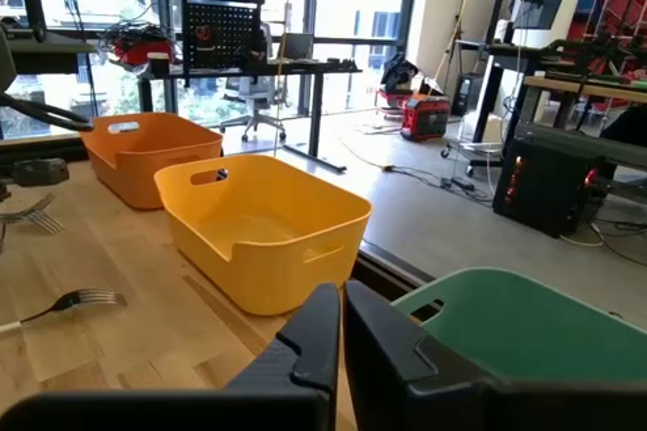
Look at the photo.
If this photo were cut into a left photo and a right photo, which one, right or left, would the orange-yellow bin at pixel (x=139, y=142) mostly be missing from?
right
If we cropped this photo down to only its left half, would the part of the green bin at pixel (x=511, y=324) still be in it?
no
